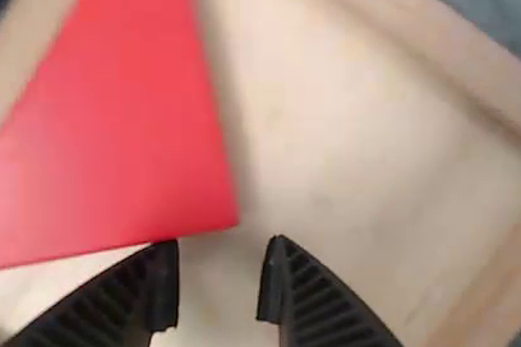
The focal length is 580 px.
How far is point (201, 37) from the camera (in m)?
0.126
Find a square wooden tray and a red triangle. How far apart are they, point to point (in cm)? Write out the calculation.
Square wooden tray: pixel (396, 143), depth: about 13.0 cm
Red triangle: pixel (106, 157), depth: about 12.8 cm
Gap in the image plane: about 6.5 cm
Depth gap = 13.0 - 12.8 = 0.2 cm
Total distance = sqrt(gap in the image plane^2 + depth gap^2) = sqrt(6.5^2 + 0.2^2) = 6.5 cm
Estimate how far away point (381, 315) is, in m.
0.134
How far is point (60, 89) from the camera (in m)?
0.126
